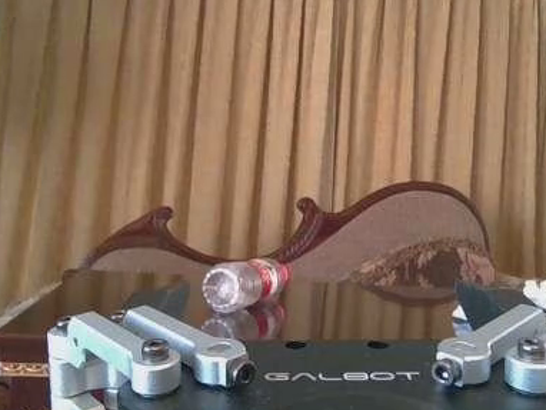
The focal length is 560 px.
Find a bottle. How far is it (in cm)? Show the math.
Pixel: (233, 286)
Edge pixels: (243, 261), (248, 305)
Size in the image = √((248 − 243)² + (305 − 261)²) = 44 px
Physical size ≈ 5.7 cm
Distance from the camera = focal length × physical size / size in the image = 560 × 5.7 / 44 = 72.5 cm
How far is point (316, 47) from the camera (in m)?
2.834
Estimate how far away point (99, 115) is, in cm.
263.4
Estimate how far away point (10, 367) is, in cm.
54.9
